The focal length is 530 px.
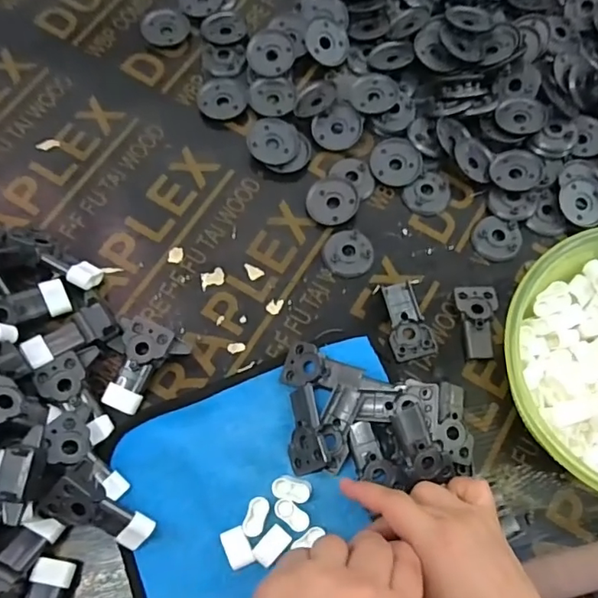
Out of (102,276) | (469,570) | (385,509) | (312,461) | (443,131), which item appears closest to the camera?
(469,570)

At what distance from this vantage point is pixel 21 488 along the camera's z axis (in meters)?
0.306

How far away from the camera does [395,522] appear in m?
0.296

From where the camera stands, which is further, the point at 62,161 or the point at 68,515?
the point at 62,161

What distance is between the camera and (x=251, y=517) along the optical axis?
34.3 centimetres

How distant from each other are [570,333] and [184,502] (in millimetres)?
300

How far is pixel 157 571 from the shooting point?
0.335 metres

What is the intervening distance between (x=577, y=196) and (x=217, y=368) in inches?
12.89

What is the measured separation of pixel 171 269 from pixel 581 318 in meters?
0.320

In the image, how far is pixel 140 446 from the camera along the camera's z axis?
36.0 cm

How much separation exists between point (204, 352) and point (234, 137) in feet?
0.653

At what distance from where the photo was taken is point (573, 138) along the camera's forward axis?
0.468 meters

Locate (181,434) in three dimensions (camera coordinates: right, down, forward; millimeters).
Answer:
(-81, 97, 366)

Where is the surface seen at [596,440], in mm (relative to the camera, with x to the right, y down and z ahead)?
(212, 102, 359)

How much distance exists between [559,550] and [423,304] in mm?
204

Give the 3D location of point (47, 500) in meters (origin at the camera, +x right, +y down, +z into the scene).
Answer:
(-0.156, 0.128, 0.325)

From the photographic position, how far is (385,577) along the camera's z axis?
0.245 metres

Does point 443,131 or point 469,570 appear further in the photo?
point 443,131

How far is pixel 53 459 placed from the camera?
332mm

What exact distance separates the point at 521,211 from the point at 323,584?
344 millimetres

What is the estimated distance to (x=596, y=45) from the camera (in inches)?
20.31

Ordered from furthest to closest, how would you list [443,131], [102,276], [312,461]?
[443,131] > [102,276] > [312,461]
